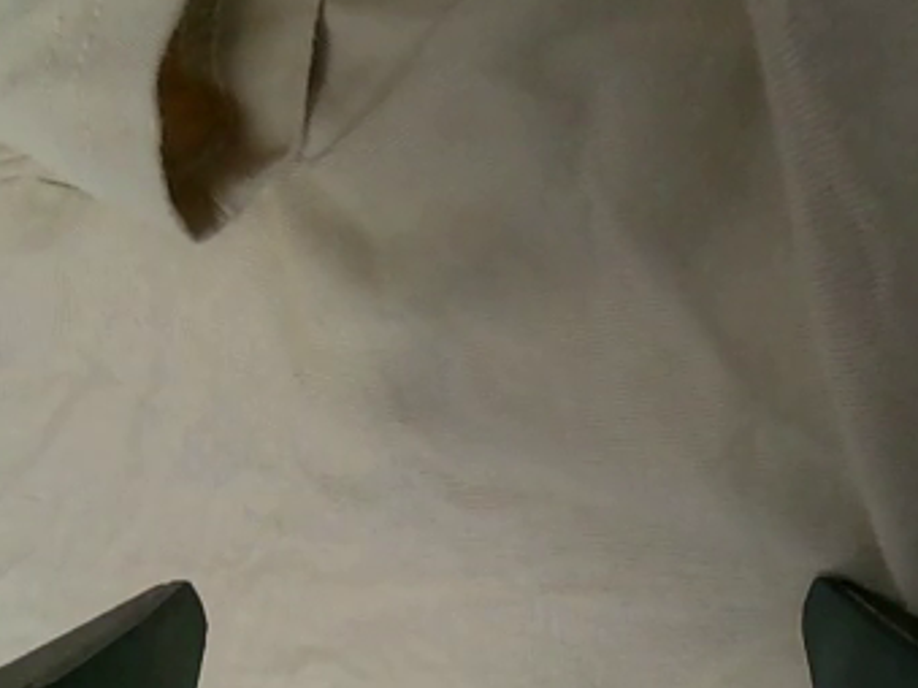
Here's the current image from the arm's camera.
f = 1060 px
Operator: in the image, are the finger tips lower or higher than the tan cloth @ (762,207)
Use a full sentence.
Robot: The finger tips are lower in the image.
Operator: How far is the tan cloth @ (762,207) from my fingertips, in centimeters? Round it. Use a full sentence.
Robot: The tan cloth @ (762,207) lies roughly 6 centimeters from the fingertips.
